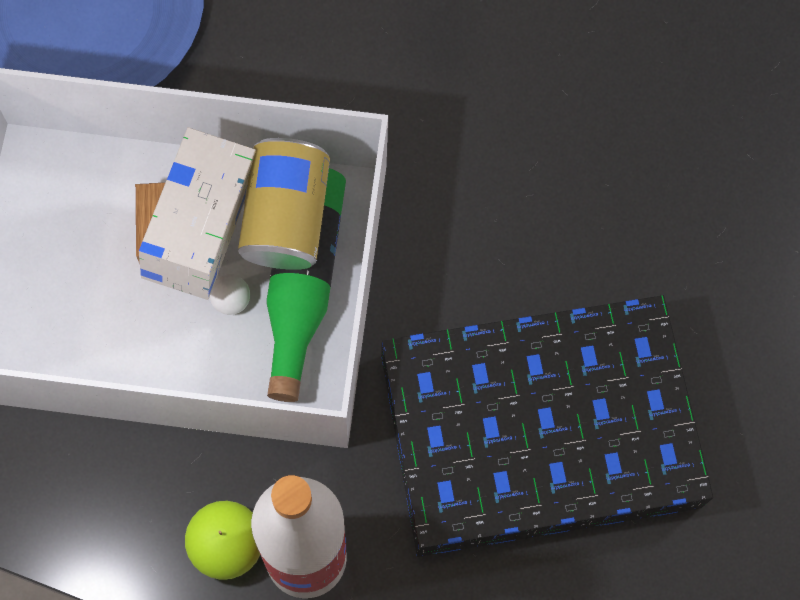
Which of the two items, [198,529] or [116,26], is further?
[116,26]

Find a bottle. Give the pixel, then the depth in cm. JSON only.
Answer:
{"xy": [300, 536], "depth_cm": 115.9}

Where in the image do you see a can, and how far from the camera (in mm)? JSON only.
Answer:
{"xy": [284, 204], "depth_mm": 1348}

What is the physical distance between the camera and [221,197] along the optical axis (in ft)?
4.42

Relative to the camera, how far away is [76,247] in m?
1.47

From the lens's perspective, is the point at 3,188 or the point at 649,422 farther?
the point at 3,188

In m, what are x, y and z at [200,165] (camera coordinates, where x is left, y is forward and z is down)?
(0.185, 1.356, -0.125)

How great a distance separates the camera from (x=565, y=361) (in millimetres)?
1394

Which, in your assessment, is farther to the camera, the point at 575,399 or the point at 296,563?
the point at 575,399

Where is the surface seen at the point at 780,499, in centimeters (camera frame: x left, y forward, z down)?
(-36.7, 141.0, 19.2)

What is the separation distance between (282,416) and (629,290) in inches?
15.22

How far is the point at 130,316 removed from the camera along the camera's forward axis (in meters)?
1.45

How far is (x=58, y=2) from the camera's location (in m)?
1.56

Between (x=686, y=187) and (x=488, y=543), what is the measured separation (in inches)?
16.83

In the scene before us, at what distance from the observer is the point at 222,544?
4.326ft

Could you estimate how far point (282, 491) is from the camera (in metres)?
1.10

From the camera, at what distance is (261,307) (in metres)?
1.46

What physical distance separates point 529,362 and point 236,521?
0.31 m

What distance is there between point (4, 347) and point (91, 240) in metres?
0.14
